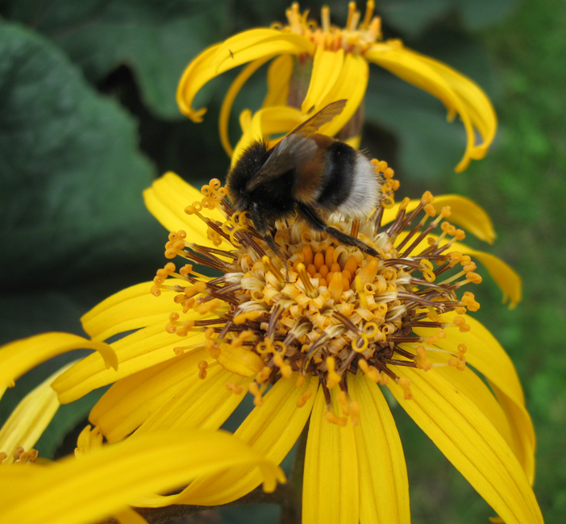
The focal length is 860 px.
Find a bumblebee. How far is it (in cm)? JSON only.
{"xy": [305, 180], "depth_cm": 8.5}
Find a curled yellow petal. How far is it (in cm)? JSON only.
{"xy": [235, 58], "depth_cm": 9.5}
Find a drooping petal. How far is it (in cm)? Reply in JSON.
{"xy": [263, 439], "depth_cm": 8.2}
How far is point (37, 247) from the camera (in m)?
0.128
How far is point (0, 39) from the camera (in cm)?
12.3
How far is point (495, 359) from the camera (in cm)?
9.2
